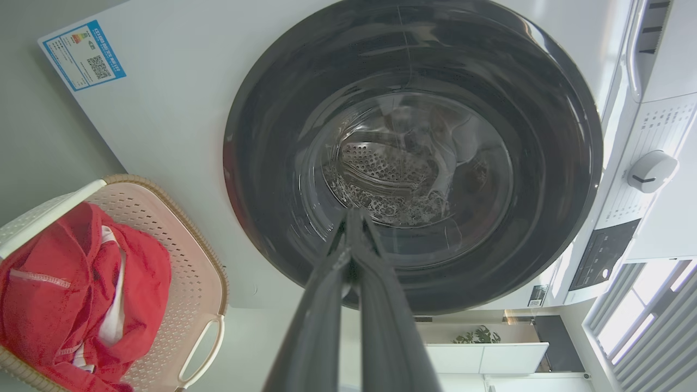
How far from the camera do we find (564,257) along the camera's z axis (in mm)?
432

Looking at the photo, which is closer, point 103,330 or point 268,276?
point 103,330

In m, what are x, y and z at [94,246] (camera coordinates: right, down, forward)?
(-0.313, 0.049, 0.309)

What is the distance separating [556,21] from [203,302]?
633 mm

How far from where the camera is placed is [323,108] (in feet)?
1.074

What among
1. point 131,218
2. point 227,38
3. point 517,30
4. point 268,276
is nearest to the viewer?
point 517,30

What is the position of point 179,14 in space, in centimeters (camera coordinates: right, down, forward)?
(-19.2, -21.8, 28.6)

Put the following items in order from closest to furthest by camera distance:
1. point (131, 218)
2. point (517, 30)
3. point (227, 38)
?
1. point (517, 30)
2. point (227, 38)
3. point (131, 218)

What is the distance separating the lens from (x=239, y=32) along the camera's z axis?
290mm

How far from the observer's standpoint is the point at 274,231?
420 millimetres

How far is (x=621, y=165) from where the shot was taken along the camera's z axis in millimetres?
334

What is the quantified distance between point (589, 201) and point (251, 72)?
42.6 cm

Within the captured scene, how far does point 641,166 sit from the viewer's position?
1.080 feet

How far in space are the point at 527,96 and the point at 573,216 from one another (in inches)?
6.77

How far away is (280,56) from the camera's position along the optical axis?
0.276 m

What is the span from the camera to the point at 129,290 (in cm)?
35.6

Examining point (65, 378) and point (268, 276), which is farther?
point (268, 276)

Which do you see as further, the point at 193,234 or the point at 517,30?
the point at 193,234

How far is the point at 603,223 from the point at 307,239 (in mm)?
470

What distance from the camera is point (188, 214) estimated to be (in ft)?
1.547

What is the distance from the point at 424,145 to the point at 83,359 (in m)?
0.514

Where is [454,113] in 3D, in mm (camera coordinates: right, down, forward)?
(128, -113, 318)

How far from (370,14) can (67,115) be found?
0.478m
